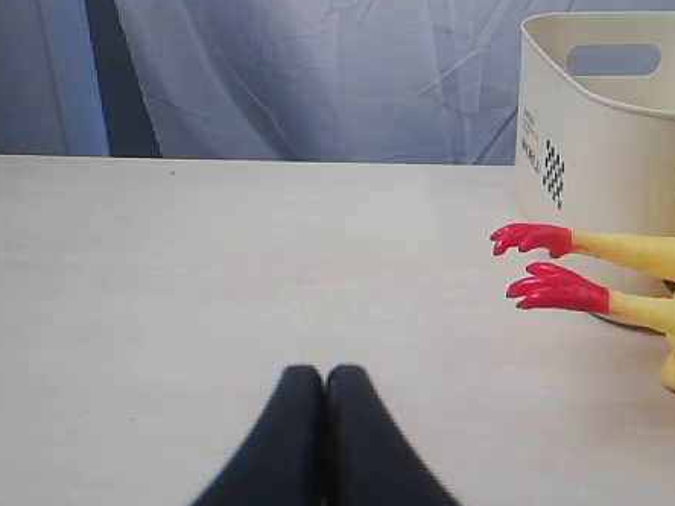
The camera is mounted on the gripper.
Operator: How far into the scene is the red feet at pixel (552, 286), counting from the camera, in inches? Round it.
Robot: 14 in.
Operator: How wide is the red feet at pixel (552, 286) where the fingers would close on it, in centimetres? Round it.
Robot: 2 cm.
